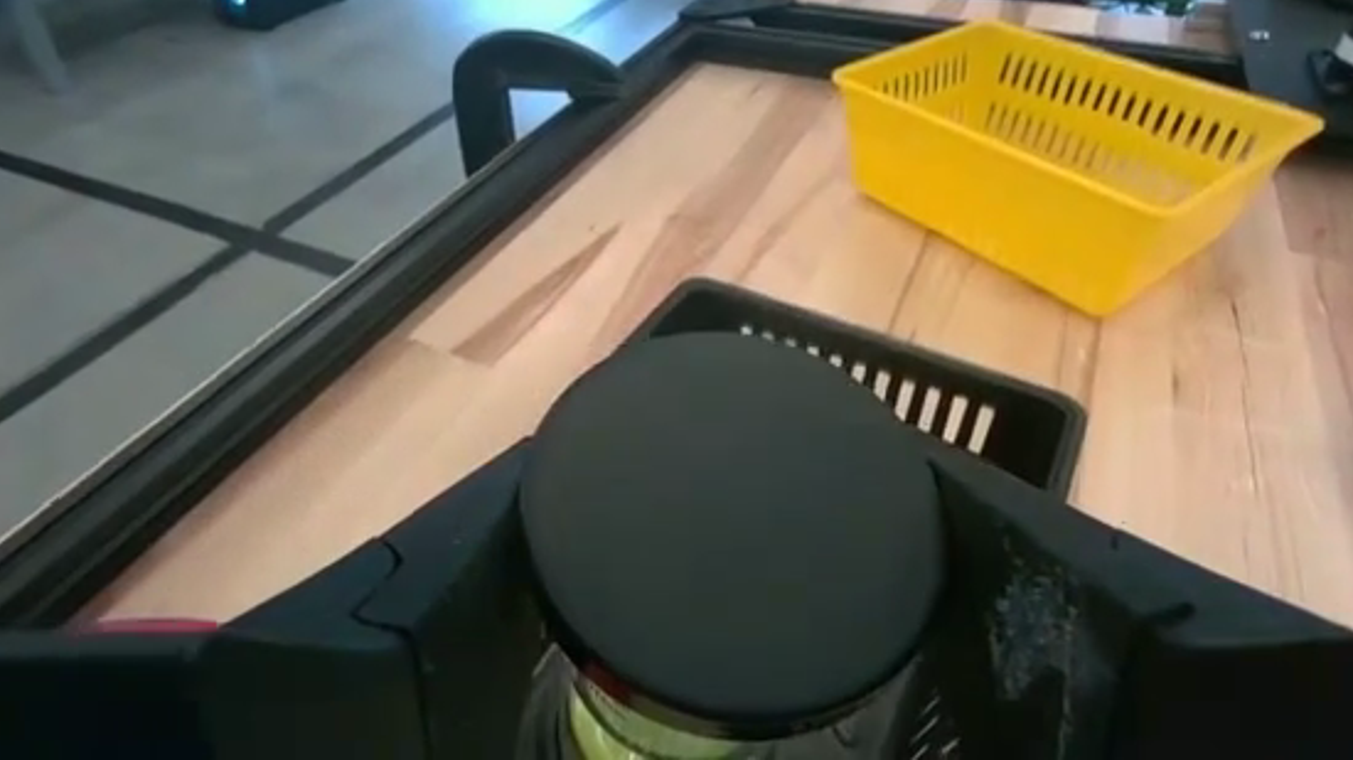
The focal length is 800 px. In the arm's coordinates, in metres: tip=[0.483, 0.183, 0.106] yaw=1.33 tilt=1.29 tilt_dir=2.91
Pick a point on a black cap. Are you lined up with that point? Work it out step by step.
Black cap: pixel (729, 500)
Where the gripper would land if lowered straight down: (728, 464)
Error right in the picture ≈ -0.002 m
Error up in the picture ≈ -0.021 m
Picture right, in the arm's axes = (cos(yaw), sin(yaw)) = (cos(1.33), sin(1.33)) = (0.238, 0.971)
Picture up, in the arm's axes = (-sin(yaw), cos(yaw)) = (-0.971, 0.238)
Move = error right × picture right + error up × picture up = -0.002 × (0.238, 0.971) + (-0.021) × (-0.971, 0.238) = (0.020, -0.007) m
Goal = tip + move = (0.483, 0.183) + (0.020, -0.007) = (0.503, 0.176) m
Length of the move = √(0.020² + (-0.007)²) = 0.021 m
Lined up (within 0.02 m)? 0.021 ≥ 0.02, so no
